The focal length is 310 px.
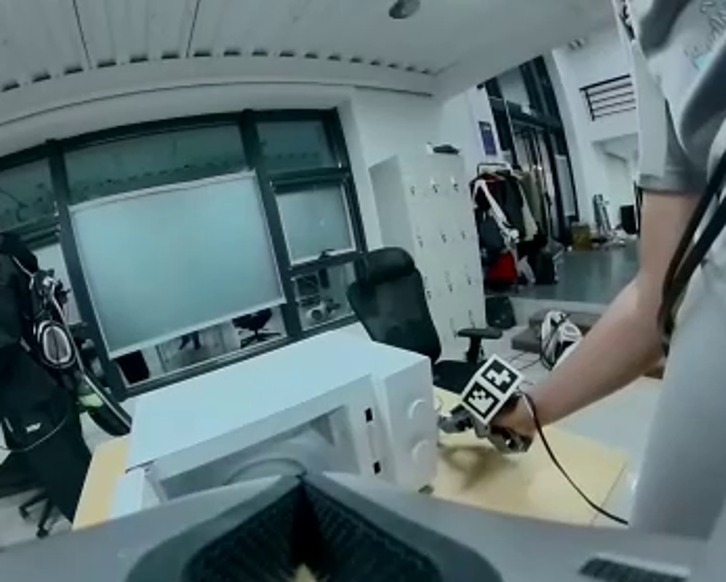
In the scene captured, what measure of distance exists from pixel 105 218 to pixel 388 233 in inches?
101.86

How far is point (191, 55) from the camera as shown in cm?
197.8

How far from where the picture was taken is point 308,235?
10.347 ft

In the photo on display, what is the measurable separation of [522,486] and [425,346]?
1288 millimetres

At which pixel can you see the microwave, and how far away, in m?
(281, 421), 0.405 m

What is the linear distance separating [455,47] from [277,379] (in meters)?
3.868

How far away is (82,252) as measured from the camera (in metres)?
1.942

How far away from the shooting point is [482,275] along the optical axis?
345.0 cm

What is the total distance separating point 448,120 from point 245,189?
2.674 metres

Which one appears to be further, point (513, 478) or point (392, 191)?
point (392, 191)

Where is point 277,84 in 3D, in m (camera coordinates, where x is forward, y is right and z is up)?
(2.518, -0.703, 1.882)

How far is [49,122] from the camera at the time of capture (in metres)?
1.486

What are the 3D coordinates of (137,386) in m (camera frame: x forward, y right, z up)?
(2.251, -1.981, -0.837)

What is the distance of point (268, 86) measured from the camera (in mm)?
2478

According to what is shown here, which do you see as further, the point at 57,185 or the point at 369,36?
the point at 369,36

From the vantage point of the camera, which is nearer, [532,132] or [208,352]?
[208,352]

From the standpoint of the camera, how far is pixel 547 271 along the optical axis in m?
3.774

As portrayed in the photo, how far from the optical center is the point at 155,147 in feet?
7.626
